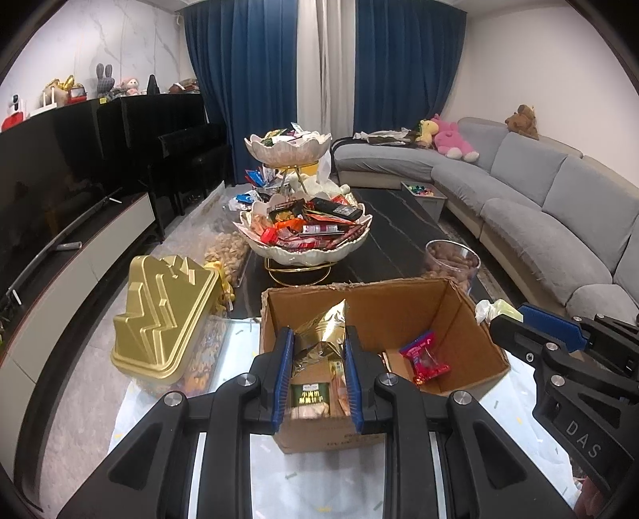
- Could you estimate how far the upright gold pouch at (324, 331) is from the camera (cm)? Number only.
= 10.8
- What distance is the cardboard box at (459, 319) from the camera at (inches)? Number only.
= 10.5
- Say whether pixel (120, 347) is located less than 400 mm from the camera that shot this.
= yes
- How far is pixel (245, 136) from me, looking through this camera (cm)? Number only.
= 212.5
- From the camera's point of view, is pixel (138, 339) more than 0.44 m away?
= no
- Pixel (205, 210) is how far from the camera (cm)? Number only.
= 46.3
